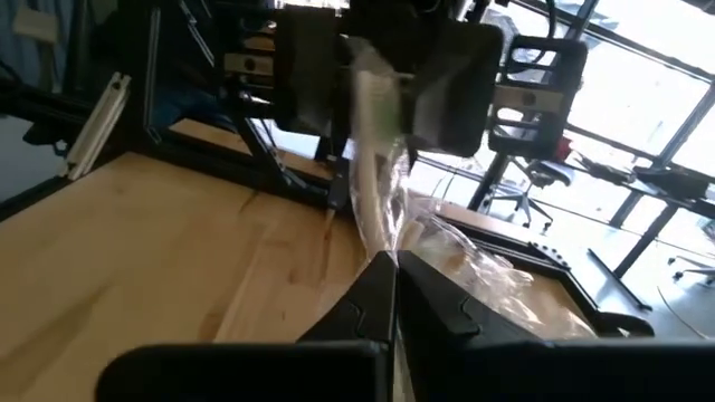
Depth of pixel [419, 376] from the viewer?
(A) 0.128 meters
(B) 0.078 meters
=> B
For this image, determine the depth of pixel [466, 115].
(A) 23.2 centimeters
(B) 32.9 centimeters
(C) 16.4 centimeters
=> C
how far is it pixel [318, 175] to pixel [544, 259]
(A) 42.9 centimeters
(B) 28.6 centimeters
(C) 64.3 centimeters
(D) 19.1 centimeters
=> A
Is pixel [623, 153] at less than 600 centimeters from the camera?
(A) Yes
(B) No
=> A
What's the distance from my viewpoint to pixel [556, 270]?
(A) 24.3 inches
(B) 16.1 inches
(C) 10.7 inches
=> A
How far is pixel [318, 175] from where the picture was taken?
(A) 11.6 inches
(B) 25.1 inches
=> B
